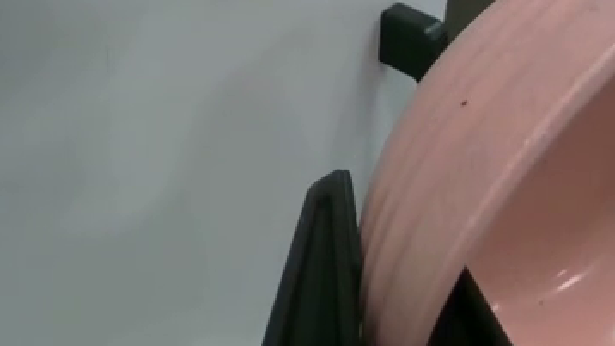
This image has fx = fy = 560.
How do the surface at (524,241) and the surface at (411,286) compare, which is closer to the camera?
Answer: surface at (411,286)
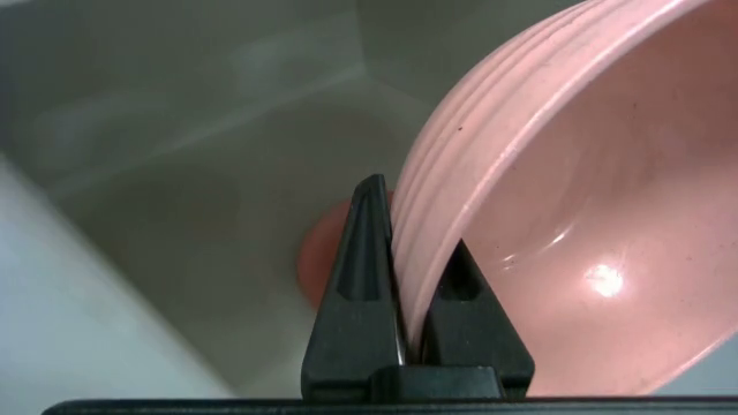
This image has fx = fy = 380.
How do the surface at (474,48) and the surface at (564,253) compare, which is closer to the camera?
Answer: surface at (564,253)
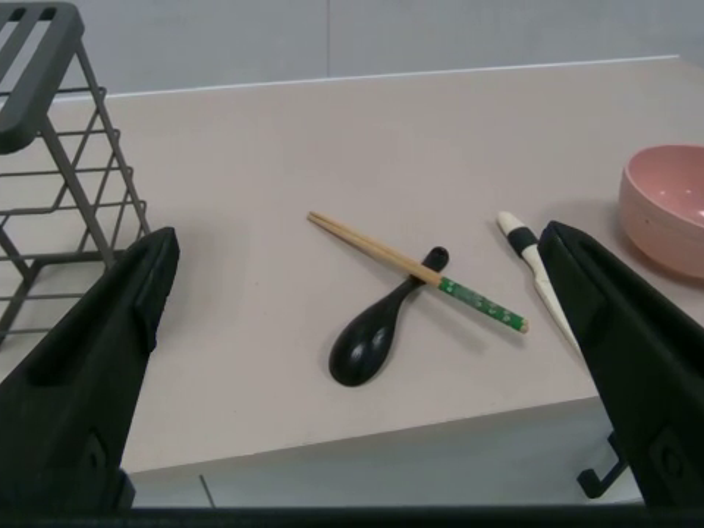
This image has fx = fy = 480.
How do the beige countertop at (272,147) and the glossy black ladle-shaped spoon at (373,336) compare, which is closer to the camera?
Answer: glossy black ladle-shaped spoon
